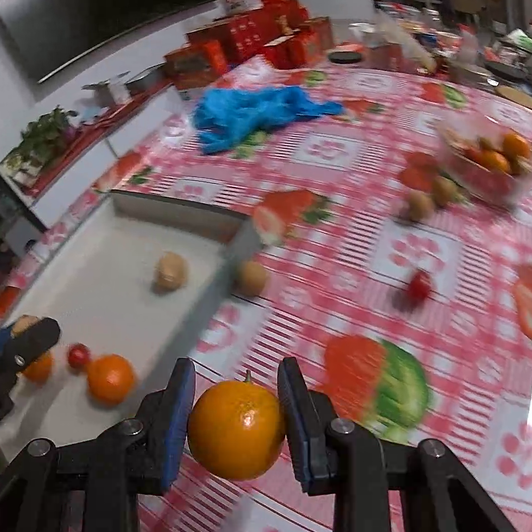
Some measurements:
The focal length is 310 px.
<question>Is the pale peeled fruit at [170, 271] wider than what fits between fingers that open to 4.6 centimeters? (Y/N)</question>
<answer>N</answer>
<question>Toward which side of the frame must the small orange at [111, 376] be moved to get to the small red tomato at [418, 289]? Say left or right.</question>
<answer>right</answer>
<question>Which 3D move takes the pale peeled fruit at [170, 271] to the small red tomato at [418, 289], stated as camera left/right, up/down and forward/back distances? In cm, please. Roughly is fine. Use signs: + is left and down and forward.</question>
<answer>-18, 2, -6</answer>
